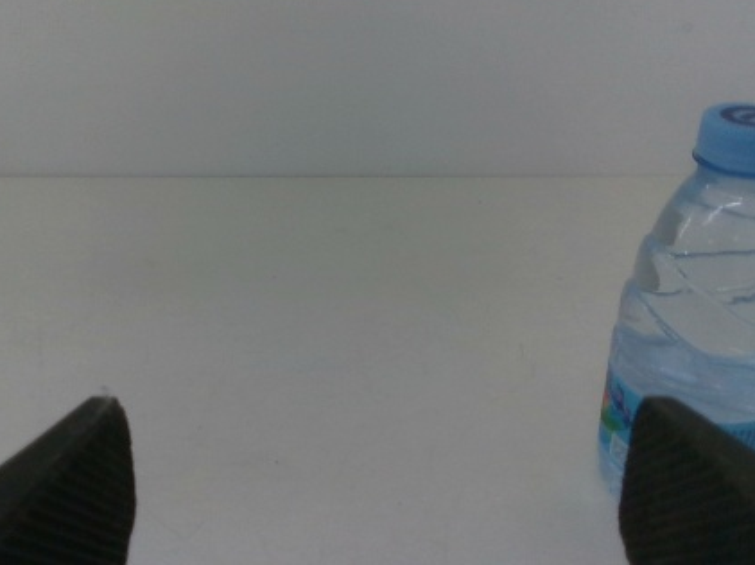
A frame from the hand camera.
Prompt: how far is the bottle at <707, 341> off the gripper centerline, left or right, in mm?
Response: The lateral offset of the bottle at <707, 341> from the gripper fingertips is 116 mm right.

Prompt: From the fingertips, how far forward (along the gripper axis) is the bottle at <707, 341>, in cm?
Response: In the pointing direction, the distance still to close between the jaws and the bottle at <707, 341> is 14.2 cm.

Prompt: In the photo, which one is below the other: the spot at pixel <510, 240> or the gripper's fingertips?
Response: In the photo, the gripper's fingertips are below the spot at pixel <510, 240>.

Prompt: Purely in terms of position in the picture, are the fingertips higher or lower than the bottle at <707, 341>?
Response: In the picture, the fingertips appear lower than the bottle at <707, 341>.

